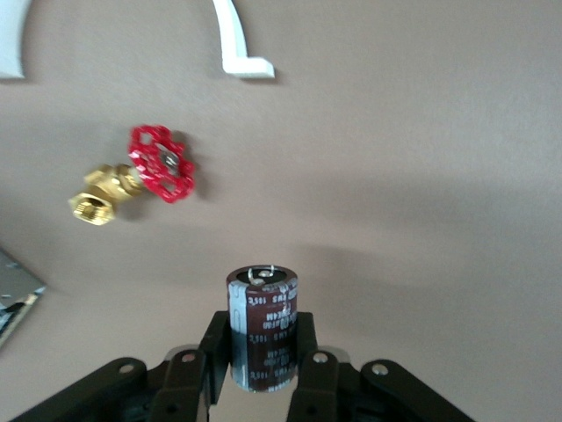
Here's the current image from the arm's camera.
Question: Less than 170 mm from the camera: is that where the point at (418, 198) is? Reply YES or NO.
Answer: NO

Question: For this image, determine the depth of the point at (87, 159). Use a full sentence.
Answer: The point at (87, 159) lies at roughly 243 mm from the camera.

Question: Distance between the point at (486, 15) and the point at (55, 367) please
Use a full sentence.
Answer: As the crow flies, the point at (486, 15) to the point at (55, 367) is 409 mm.

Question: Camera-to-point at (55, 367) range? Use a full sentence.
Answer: The z-distance from the camera to the point at (55, 367) is 282 mm.

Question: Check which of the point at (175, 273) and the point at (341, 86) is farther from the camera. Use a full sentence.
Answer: Between the point at (175, 273) and the point at (341, 86), the greater distance from the camera belongs to the point at (175, 273).

